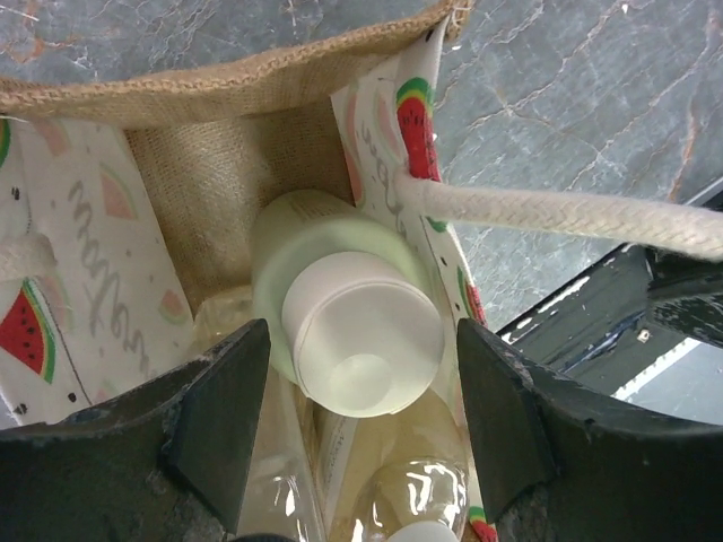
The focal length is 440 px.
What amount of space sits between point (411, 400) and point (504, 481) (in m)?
0.044

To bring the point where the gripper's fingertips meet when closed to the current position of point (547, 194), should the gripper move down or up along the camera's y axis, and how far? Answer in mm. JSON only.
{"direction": "up", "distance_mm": 37}

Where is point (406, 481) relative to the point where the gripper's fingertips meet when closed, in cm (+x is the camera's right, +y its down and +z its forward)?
(1.5, 5.4, 0.3)

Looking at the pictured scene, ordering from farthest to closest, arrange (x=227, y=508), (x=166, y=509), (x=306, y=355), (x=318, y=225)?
(x=318, y=225)
(x=306, y=355)
(x=227, y=508)
(x=166, y=509)

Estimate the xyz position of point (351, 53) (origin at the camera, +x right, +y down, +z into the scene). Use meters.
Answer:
(-0.005, -0.063, 0.127)

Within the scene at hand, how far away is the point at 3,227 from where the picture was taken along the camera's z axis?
0.379 ft

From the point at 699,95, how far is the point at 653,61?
0.051 m

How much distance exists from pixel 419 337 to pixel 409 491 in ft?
0.195

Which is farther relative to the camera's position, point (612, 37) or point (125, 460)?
point (612, 37)

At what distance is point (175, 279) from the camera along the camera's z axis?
0.819 ft

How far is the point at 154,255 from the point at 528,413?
20.5cm

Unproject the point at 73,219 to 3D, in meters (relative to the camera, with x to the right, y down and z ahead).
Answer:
(-0.107, -0.018, 0.159)

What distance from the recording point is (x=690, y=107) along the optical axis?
0.321 m

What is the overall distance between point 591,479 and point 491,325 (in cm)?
27.5

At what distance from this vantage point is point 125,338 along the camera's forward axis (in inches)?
7.29

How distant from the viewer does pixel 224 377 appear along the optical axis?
101 mm

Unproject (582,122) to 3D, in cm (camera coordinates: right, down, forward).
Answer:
(14.8, -10.2, 30.2)

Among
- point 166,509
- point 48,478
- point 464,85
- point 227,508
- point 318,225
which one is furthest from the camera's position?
point 464,85

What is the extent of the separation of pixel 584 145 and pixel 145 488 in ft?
1.073

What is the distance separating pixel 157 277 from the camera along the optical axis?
0.227 metres

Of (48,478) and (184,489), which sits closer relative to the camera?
(48,478)

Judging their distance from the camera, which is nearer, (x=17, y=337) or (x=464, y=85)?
(x=17, y=337)

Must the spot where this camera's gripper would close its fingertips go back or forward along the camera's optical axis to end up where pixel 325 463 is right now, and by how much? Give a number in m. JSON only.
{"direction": "forward", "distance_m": 0.028}

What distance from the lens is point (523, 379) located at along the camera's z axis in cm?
9.2

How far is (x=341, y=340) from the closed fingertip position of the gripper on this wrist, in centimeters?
2.4

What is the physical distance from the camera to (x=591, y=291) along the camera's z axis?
0.341 metres

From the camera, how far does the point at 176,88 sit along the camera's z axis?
111mm
